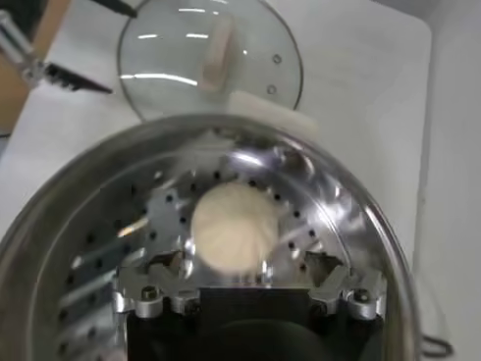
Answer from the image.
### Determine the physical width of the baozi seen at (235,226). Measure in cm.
7.2 centimetres

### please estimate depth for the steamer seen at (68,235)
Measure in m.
0.265 metres

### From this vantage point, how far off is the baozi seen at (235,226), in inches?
9.9 inches

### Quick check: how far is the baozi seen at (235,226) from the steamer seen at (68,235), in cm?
13.9 centimetres

